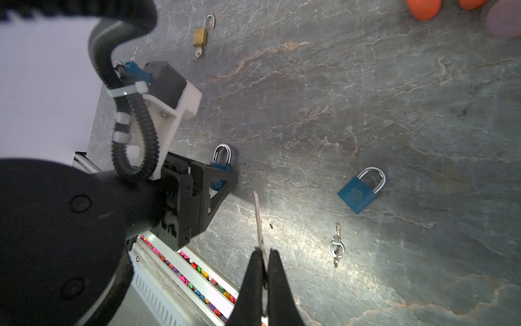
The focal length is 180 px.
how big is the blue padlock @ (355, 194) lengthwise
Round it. 0.04 meters.
